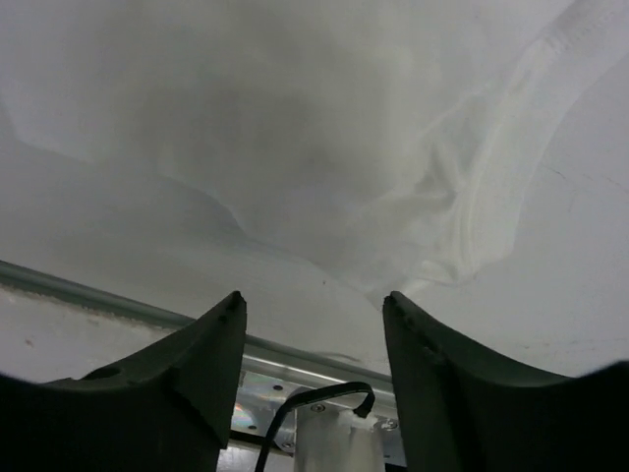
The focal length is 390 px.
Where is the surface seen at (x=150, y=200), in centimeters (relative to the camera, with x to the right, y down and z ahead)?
(-8.3, -1.9, 19.0)

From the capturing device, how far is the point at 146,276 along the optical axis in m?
0.221

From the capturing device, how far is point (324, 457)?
25.1cm

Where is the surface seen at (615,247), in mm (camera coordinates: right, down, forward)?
(159, 5, 205)

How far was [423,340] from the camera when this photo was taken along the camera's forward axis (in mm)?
95

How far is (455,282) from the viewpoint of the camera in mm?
221

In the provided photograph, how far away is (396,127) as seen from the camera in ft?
0.546

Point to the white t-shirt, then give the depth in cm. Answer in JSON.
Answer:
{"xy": [324, 147], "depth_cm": 17.2}

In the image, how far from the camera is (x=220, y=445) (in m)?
0.107

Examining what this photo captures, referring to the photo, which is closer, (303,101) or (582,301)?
(303,101)

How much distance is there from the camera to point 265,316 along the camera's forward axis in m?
0.240

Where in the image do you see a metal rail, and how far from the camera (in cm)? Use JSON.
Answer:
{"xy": [118, 300], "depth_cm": 23.3}

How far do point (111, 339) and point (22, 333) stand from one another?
0.056m

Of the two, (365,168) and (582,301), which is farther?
(582,301)

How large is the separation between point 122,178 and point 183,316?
9.8 cm

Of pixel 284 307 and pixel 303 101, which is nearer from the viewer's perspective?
pixel 303 101

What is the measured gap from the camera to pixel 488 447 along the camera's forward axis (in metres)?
0.060
